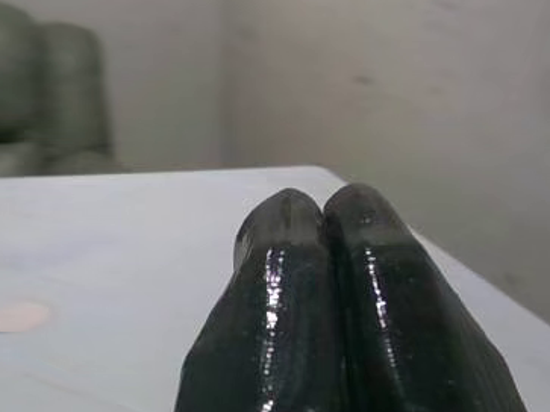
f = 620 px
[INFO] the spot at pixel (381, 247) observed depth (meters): 0.075
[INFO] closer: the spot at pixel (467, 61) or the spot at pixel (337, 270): spot at pixel (337, 270)
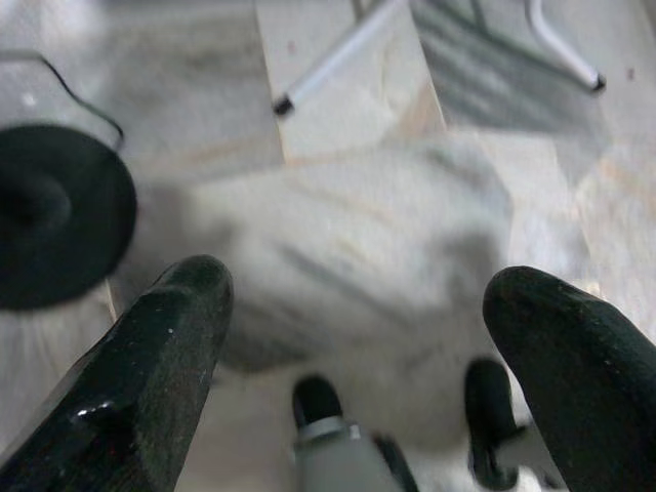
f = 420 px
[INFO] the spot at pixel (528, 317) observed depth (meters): 0.083
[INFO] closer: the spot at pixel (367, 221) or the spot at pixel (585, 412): spot at pixel (585, 412)
